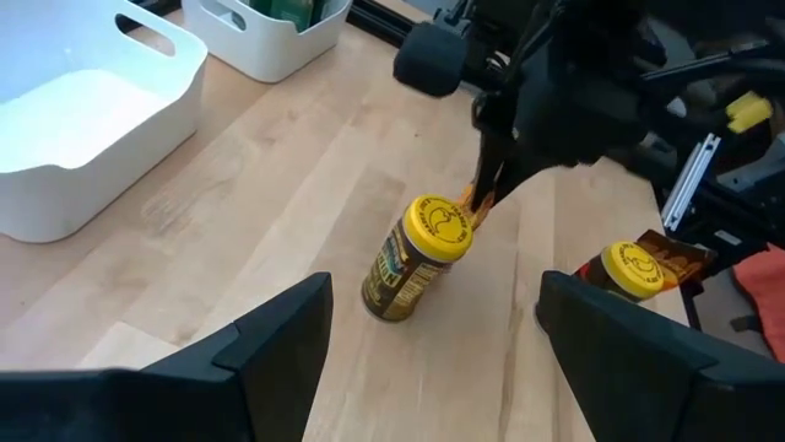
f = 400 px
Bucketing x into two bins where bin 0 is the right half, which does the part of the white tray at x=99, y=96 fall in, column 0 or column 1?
column 1
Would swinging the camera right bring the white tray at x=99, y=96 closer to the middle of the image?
no
